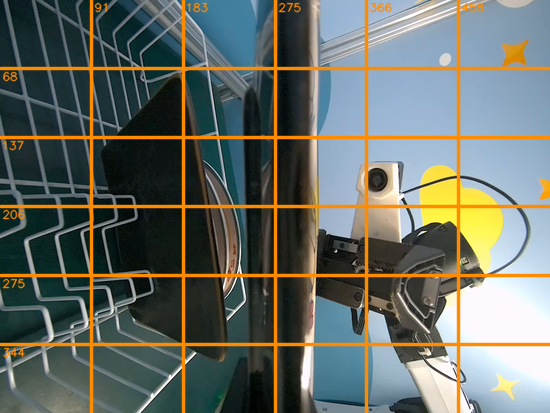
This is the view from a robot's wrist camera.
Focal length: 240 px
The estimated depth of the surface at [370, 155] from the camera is 684 mm.
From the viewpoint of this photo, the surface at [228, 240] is 247 mm away.
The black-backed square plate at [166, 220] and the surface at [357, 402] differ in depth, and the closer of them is the black-backed square plate at [166, 220].
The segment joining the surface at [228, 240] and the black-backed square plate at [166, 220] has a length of 66 mm.
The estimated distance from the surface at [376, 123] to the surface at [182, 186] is 628 mm.
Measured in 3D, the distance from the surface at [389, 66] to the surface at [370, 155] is 207 mm.
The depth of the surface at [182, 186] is 183 mm.
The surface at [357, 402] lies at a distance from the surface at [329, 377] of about 109 mm.
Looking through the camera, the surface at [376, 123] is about 675 mm away.
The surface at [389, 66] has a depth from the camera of 658 mm.
